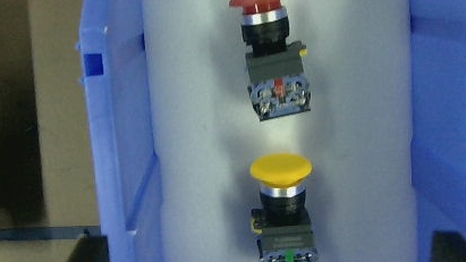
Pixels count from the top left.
Question: how far do the fingers have to go forward to get to the yellow button near (282, 170)
Measure in meters. Just the number.
Answer: 0.175

Question: how far do the fingers have to go forward to get to the red cap near (262, 0)
Measure in meters. Just the number.
Answer: 0.174

Question: Lateral shift needed to align the end effector with the yellow button near (282, 170)? Measure in meters.
Answer: 0.023 to the right

Question: What up/down adjustment of the end effector, in its own frame, centers it on the red cap near (262, 0)? Measure in meters.
Answer: 0.074 up

